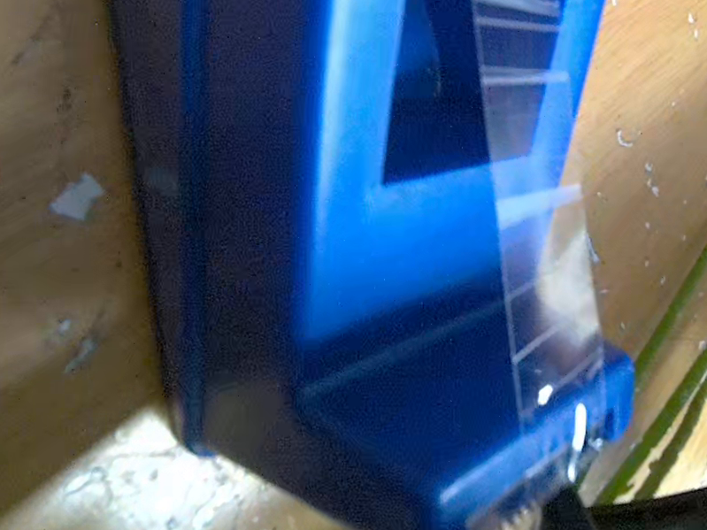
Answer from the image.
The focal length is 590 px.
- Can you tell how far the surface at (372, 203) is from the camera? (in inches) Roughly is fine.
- 3 inches
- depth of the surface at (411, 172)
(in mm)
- 75 millimeters
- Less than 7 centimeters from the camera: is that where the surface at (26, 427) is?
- no
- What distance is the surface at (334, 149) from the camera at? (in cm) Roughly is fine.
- 7 centimeters
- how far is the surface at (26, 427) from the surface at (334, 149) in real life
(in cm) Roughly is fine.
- 7 centimeters
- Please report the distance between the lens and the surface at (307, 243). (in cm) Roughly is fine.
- 7 centimeters
